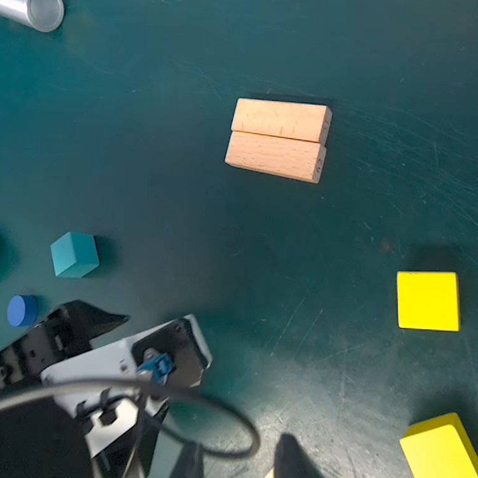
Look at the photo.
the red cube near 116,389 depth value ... no red cube visible
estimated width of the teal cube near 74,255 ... 41 mm
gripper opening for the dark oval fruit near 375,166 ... can't see any dark oval fruit
